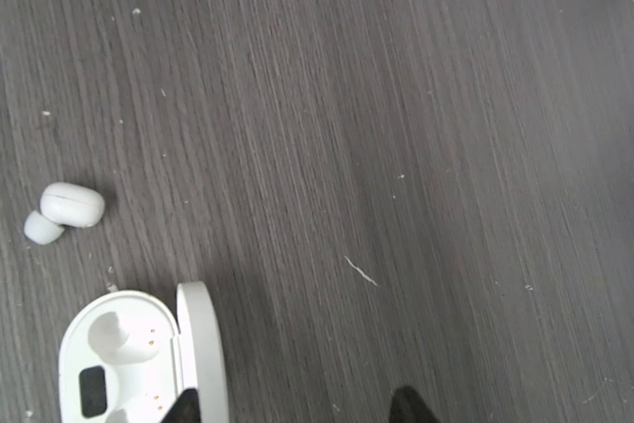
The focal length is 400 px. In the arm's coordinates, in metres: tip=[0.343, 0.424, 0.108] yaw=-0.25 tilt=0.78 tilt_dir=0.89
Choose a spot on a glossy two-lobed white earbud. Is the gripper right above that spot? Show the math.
Glossy two-lobed white earbud: pixel (70, 203)
Spot straight below the gripper: (215, 348)
Offset right in the image ≈ -0.060 m
Offset up in the image ≈ 0.054 m
Image right, in the arm's axes = (cos(yaw), sin(yaw)) = (cos(-0.25), sin(-0.25)) = (0.969, -0.247)
Image up, in the arm's axes = (-sin(yaw), cos(yaw)) = (0.247, 0.969)
Move = offset right × image right + offset up × image up = -0.060 × (0.969, -0.247) + 0.054 × (0.247, 0.969) = (-0.045, 0.067) m
Goal = tip + move = (0.343, 0.424) + (-0.045, 0.067) = (0.298, 0.491) m
Distance to move = √((-0.045)² + 0.067²) = 0.081 m
Lined up (within 0.02 m)? 0.081 ≥ 0.02, so no
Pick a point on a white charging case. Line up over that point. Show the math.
White charging case: pixel (133, 357)
Spot straight below the gripper: (215, 348)
Offset right in the image ≈ -0.034 m
Offset up in the image ≈ 0.002 m
Image right, in the arm's axes = (cos(yaw), sin(yaw)) = (cos(-0.25), sin(-0.25)) = (0.969, -0.247)
Image up, in the arm's axes = (-sin(yaw), cos(yaw)) = (0.247, 0.969)
Move = offset right × image right + offset up × image up = -0.034 × (0.969, -0.247) + 0.002 × (0.247, 0.969) = (-0.032, 0.010) m
Goal = tip + move = (0.343, 0.424) + (-0.032, 0.010) = (0.311, 0.434) m
Distance to move = √((-0.032)² + 0.010²) = 0.034 m
Lined up before moving (within 0.02 m)? 0.034 ≥ 0.02, so no
